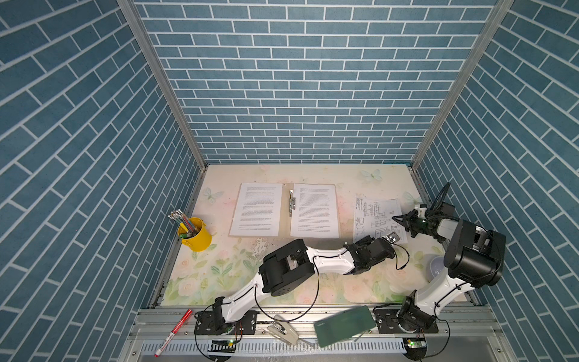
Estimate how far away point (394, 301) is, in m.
0.802
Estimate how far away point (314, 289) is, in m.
0.823
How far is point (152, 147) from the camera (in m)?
0.849
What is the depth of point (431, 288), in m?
0.591
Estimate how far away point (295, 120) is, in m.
1.064
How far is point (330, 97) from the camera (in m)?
0.974
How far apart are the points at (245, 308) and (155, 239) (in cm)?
49.1
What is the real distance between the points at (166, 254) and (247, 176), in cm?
50.8
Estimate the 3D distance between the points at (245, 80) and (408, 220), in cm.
86.3
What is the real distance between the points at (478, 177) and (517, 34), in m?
0.462
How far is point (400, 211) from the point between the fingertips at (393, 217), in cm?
5.3
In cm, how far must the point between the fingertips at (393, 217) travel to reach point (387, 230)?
7.6
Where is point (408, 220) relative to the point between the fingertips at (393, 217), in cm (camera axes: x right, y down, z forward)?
1.6, -0.3, -10.5
